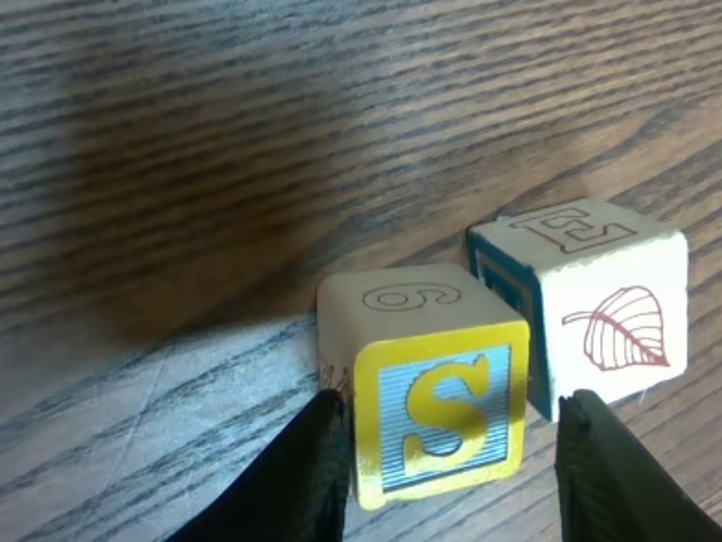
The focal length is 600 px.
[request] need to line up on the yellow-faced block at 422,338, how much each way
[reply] Left by 0.1in, up by 0.6in.
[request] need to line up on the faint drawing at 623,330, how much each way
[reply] Right by 1.2in, up by 0.3in.
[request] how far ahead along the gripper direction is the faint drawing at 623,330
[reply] 0.5in.
